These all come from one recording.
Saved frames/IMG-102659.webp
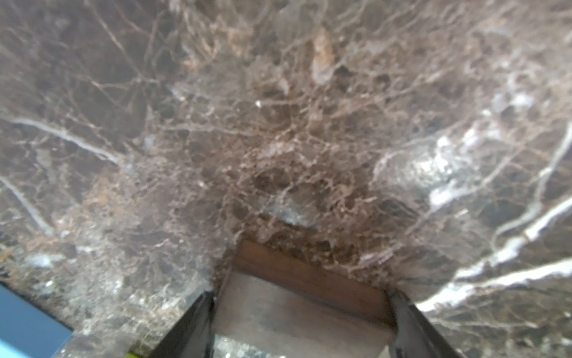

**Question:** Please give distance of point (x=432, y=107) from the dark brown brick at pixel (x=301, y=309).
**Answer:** 0.072 m

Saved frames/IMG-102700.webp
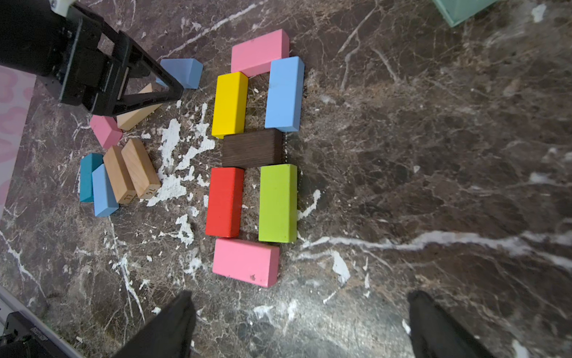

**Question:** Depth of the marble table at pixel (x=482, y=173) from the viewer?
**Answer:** 0.153 m

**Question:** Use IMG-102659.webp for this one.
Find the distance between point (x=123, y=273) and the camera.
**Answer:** 0.103 m

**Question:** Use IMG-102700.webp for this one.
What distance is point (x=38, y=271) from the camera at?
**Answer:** 0.427 m

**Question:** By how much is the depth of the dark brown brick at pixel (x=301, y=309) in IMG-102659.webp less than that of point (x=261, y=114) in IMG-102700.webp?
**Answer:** 0.160 m

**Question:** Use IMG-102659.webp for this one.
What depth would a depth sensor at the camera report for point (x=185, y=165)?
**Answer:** 0.082 m

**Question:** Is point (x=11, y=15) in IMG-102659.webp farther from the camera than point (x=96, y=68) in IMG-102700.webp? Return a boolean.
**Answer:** false

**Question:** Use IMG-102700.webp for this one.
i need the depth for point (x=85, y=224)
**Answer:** 0.378 m

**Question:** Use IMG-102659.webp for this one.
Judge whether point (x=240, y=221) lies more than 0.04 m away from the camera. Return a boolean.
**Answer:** true

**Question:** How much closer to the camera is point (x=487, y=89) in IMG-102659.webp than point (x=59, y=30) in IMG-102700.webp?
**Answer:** 0.130 m

